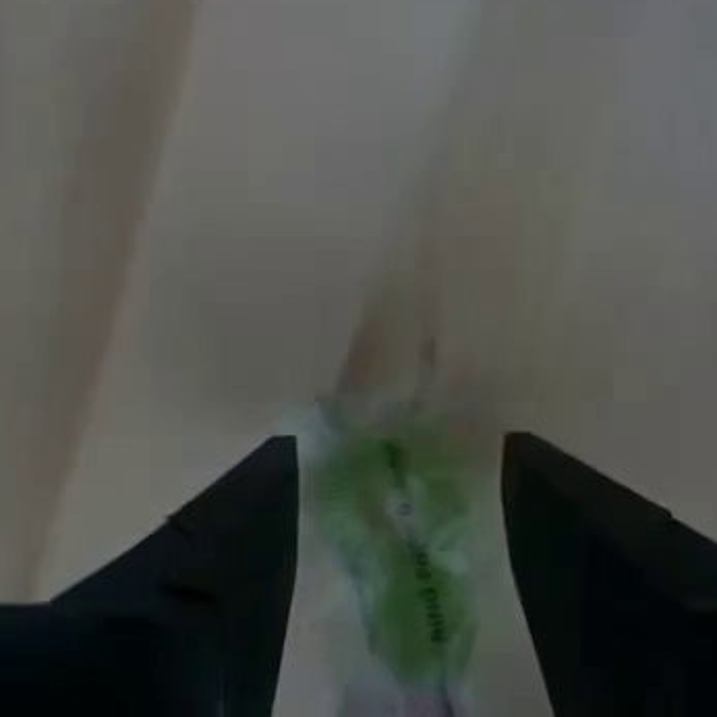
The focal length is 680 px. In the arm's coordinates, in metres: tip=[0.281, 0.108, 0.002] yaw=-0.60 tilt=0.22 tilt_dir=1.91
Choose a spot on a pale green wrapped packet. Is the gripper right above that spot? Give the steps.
Pale green wrapped packet: at (392, 531)
Going straight down, the gripper lands at: (390, 446)
Error right in the image ≈ 0.000 m
Error up in the image ≈ -0.017 m
Image right, in the arm's axes = (cos(yaw), sin(yaw)) = (cos(-0.60), sin(-0.60)) = (0.825, -0.565)
Image up, in the arm's axes = (-sin(yaw), cos(yaw)) = (0.565, 0.825)
Move = error right * image right + error up * image up = 0.000 * (0.825, -0.565) + (-0.017) * (0.565, 0.825) = (-0.010, -0.014) m
New position = tip + move = (0.281, 0.108) + (-0.010, -0.014) = (0.271, 0.094) m
Length of the move = sqrt((-0.010)^2 + (-0.014)^2) = 0.017 m
Lined up (within 0.02 m)? 0.017 < 0.02, so yes
